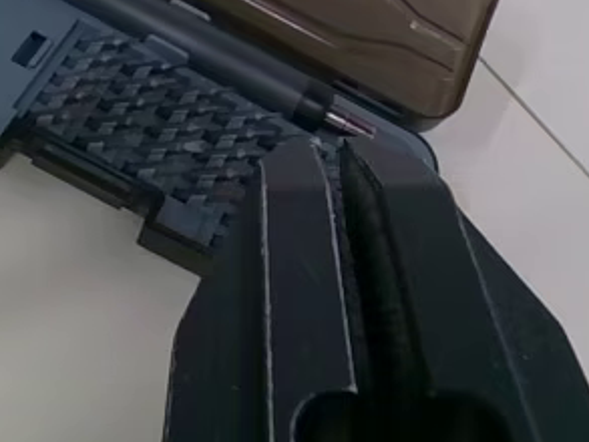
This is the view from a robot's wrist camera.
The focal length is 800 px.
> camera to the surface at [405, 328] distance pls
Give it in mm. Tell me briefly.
65 mm.
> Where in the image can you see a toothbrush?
I don't see the toothbrush anywhere in the frame.
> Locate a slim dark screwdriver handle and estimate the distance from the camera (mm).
[127, 7], 250 mm
